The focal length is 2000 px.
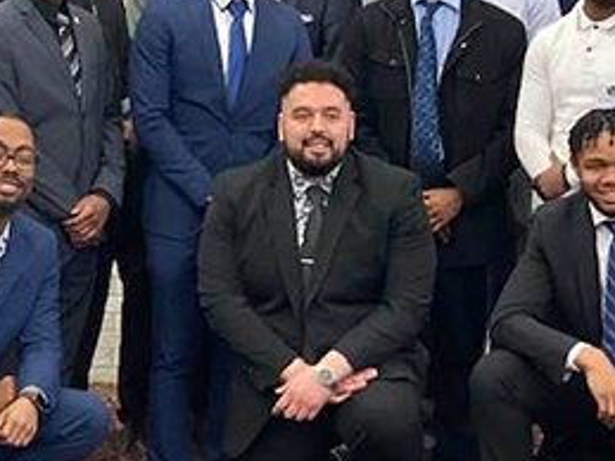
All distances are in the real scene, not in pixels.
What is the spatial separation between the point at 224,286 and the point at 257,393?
0.97 ft

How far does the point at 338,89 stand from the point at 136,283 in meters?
1.12

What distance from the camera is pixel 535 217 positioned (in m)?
5.21

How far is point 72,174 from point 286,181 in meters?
0.62

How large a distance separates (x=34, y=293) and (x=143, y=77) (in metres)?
0.75

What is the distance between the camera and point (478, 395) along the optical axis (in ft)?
16.8

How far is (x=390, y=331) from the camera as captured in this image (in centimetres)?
525

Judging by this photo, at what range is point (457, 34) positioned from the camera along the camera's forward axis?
566 centimetres

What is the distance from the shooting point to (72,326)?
223 inches

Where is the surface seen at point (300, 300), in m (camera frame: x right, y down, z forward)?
(-0.02, 0.19, 5.28)

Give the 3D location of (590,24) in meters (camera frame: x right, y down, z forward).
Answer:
(0.77, -0.56, 5.44)

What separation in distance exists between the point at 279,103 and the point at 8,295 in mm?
970

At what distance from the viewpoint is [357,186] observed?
5329 mm

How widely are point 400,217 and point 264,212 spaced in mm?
360

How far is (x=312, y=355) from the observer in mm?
5248

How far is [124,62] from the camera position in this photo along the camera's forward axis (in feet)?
19.1

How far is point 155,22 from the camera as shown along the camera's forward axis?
552 cm

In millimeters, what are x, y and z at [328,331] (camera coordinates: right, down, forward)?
(56, 266, 5264)
